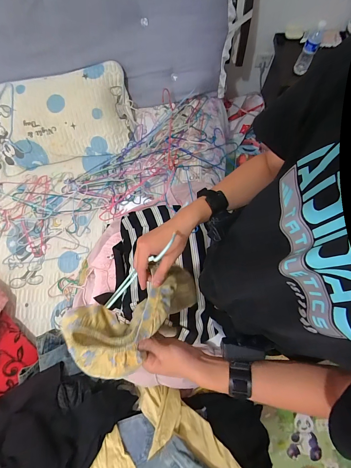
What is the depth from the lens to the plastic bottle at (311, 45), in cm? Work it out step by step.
Opposite edges: (324, 20), (296, 75)
Actual span across the view ≈ 28.5 cm
Span in the image = √((324 − 296)² + (75 − 20)²) = 62 px
Focal length ≈ 250 px
Depth = focal length × actual span / span in the image = 250 × 28.5 / 62 = 114.9 cm
